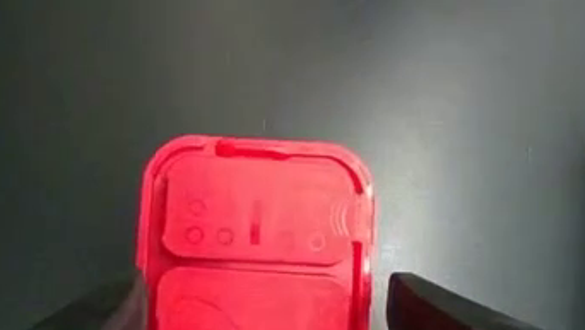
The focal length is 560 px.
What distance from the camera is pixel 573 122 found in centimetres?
21.8

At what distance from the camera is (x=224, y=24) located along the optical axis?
0.689 ft

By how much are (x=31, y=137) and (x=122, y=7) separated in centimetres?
6.0

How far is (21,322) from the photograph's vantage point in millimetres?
177

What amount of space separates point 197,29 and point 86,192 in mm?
73

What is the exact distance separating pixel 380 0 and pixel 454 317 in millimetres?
159

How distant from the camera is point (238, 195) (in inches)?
4.13

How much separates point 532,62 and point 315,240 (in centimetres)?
15.3

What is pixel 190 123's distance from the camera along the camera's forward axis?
20.0 centimetres

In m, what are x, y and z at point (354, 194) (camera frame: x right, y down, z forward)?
(0.011, 0.006, 0.108)

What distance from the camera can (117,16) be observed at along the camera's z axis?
20.6 cm

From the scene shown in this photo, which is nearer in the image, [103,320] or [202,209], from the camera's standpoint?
[103,320]

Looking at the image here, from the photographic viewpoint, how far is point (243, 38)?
210 mm

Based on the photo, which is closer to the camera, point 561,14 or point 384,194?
point 384,194

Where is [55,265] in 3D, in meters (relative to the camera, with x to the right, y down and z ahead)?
(-0.083, 0.035, 0.183)

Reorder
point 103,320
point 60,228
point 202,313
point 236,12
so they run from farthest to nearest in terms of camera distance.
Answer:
point 236,12
point 60,228
point 202,313
point 103,320

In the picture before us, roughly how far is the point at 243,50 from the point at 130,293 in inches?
5.31

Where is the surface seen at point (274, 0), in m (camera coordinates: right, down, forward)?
(-0.008, -0.062, 0.214)

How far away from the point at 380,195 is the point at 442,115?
3.8cm

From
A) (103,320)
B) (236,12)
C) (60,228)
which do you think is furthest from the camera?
(236,12)

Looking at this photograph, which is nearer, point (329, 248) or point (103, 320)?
point (103, 320)

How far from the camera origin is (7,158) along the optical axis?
189 millimetres

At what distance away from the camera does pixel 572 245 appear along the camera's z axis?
8.17 inches
